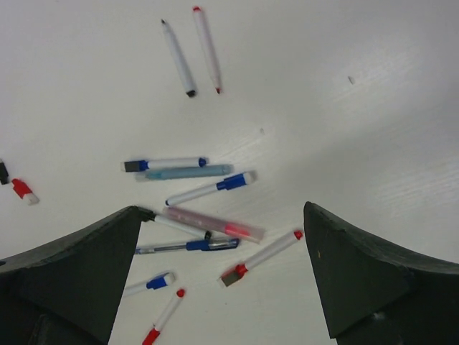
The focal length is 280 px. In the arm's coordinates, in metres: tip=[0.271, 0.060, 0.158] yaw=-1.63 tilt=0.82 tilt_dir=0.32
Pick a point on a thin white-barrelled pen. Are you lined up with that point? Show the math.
Thin white-barrelled pen: at (171, 39)
Spot straight below the gripper: (280, 175)
Gap right in the picture ≈ -0.116 m
Gap up in the picture ≈ 0.142 m
Picture right, in the arm's axes = (cos(yaw), sin(yaw)) = (cos(-1.63), sin(-1.63)) = (-0.059, -0.998)
Picture up, in the arm's axes = (-sin(yaw), cos(yaw)) = (0.998, -0.059)
Move = gap right × picture right + gap up × picture up = -0.116 × (-0.059, -0.998) + 0.142 × (0.998, -0.059) = (0.149, 0.107) m
Goal = tip + move = (0.271, 0.060) + (0.149, 0.107) = (0.420, 0.167) m
Length of the move = √(0.149² + 0.107²) = 0.183 m
Lined up (within 0.02 m)? 0.183 ≥ 0.02, so no
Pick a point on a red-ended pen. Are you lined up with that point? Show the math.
Red-ended pen: at (155, 332)
Spot straight below the gripper: (280, 175)
Gap right in the picture ≈ -0.158 m
Gap up in the picture ≈ -0.209 m
Picture right, in the arm's axes = (cos(yaw), sin(yaw)) = (cos(-1.63), sin(-1.63)) = (-0.059, -0.998)
Picture up, in the arm's axes = (-sin(yaw), cos(yaw)) = (0.998, -0.059)
Move = gap right × picture right + gap up × picture up = -0.158 × (-0.059, -0.998) + (-0.209) × (0.998, -0.059) = (-0.199, 0.170) m
Goal = tip + move = (0.271, 0.060) + (-0.199, 0.170) = (0.072, 0.230) m
Length of the move = √((-0.199)² + 0.170²) = 0.262 m
Lined up (within 0.02 m)? 0.262 ≥ 0.02, so no
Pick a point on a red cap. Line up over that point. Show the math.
Red cap: at (21, 188)
Spot straight below the gripper: (280, 175)
Gap right in the picture ≈ -0.381 m
Gap up in the picture ≈ -0.032 m
Picture right, in the arm's axes = (cos(yaw), sin(yaw)) = (cos(-1.63), sin(-1.63)) = (-0.059, -0.998)
Picture up, in the arm's axes = (-sin(yaw), cos(yaw)) = (0.998, -0.059)
Move = gap right × picture right + gap up × picture up = -0.381 × (-0.059, -0.998) + (-0.032) × (0.998, -0.059) = (-0.009, 0.382) m
Goal = tip + move = (0.271, 0.060) + (-0.009, 0.382) = (0.262, 0.442) m
Length of the move = √((-0.009)² + 0.382²) = 0.382 m
Lined up to begin with (within 0.02 m)? 0.382 ≥ 0.02, so no
